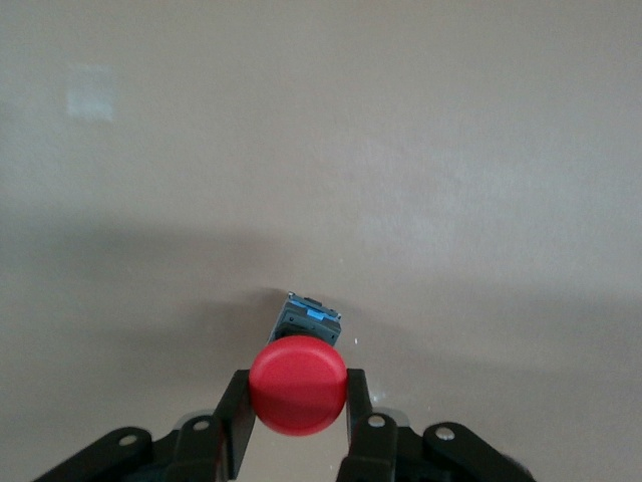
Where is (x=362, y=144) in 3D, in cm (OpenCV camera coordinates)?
(2.3, -6.0, 23.0)

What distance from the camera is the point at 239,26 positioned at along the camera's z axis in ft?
0.72

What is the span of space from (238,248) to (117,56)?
0.13 metres

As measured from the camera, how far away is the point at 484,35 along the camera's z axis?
230 mm

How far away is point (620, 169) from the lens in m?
0.24

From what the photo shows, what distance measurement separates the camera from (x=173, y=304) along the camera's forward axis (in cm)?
22.9

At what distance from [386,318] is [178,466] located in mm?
167

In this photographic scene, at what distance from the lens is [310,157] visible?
0.749ft

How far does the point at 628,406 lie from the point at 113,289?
0.34m

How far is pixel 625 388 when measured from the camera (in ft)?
0.84

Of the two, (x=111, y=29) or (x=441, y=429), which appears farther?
(x=111, y=29)

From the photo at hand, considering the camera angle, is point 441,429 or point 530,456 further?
point 530,456

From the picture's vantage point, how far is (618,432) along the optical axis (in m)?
0.26

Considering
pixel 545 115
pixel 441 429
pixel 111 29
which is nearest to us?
pixel 441 429

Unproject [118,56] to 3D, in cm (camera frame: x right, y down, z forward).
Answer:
(-11.5, -10.5, 21.5)

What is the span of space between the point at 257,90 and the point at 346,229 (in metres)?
0.10

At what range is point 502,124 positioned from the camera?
235mm

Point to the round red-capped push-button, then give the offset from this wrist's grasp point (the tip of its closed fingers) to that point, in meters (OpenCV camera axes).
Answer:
(297, 385), offset (0.000, -0.008, -0.014)
